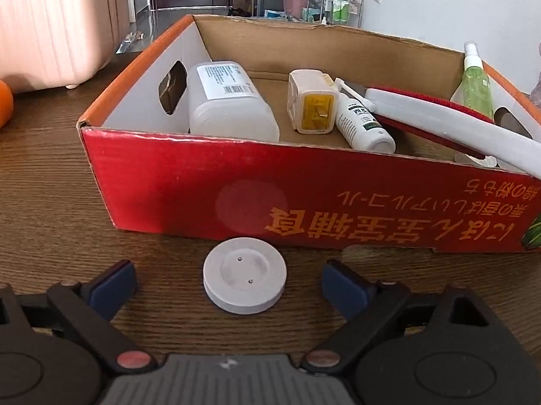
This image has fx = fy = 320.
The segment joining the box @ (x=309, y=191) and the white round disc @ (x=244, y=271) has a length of 2 in.
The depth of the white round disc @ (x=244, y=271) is 6 in.
